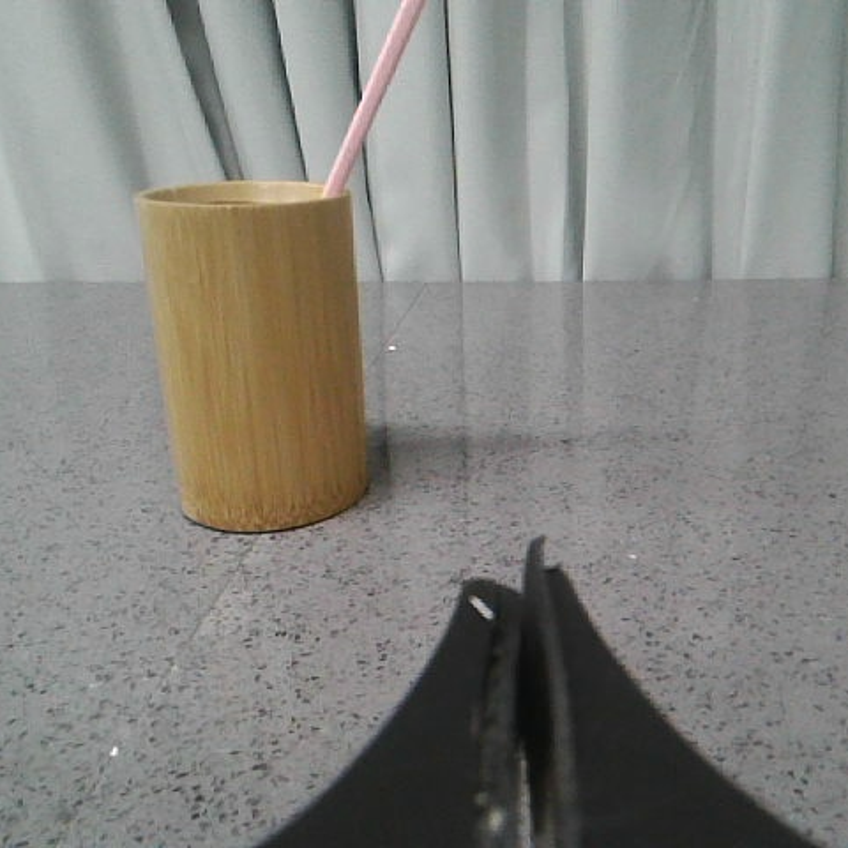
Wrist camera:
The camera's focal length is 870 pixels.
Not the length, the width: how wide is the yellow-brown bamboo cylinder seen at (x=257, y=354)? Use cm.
Somewhere near 7.8 centimetres.
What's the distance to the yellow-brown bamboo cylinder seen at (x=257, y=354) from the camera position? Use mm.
Roughly 325 millimetres.
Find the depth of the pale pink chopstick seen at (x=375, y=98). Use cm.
I'd say 33.0 centimetres.
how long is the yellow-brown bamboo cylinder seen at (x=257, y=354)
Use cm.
Roughly 15.0 centimetres.
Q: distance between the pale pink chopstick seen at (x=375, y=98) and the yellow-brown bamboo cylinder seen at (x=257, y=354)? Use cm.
Approximately 10.7 centimetres.
